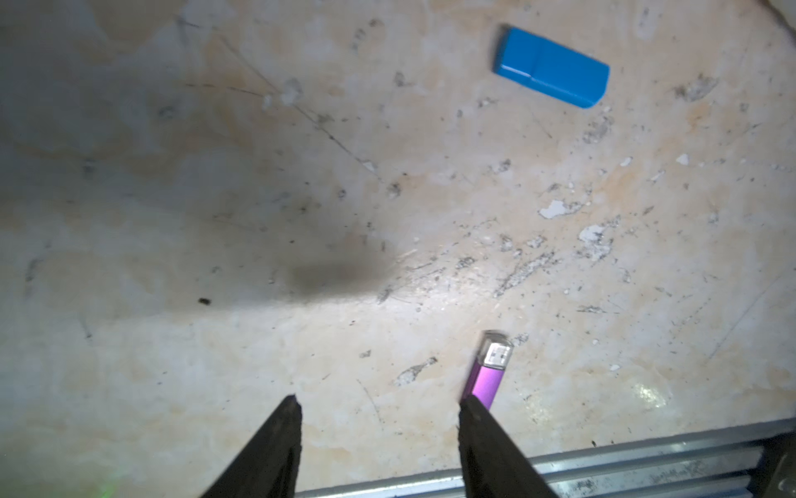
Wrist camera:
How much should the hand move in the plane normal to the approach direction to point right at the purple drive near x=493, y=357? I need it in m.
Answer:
Right: 0.059 metres; down: 0.036 metres.
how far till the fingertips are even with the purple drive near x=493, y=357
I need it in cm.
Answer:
Approx. 5.4 centimetres.
